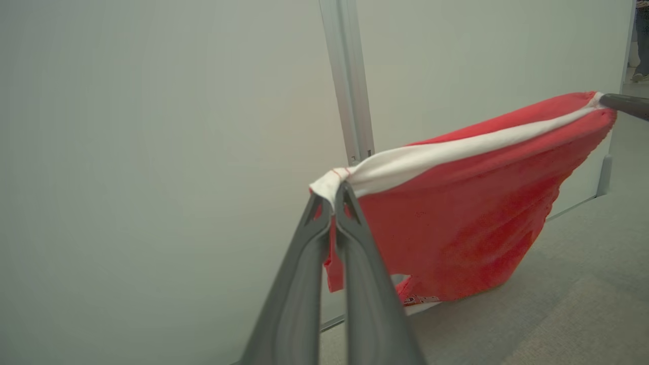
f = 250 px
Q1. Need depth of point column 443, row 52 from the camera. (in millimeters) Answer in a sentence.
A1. In this image, the depth of point column 443, row 52 is roughly 536 mm.

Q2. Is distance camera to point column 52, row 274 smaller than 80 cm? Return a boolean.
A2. True

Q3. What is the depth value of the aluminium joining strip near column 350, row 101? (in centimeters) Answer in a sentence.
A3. Seen from the camera, the aluminium joining strip near column 350, row 101 lies at a depth of 49.6 cm.

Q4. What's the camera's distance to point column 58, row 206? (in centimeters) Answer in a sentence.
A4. The range from the camera to point column 58, row 206 is 40.3 cm.

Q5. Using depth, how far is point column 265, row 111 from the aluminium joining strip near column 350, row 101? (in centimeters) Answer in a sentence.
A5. Point column 265, row 111 and the aluminium joining strip near column 350, row 101 are 17.0 cm apart.

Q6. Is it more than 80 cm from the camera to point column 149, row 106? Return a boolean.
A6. False

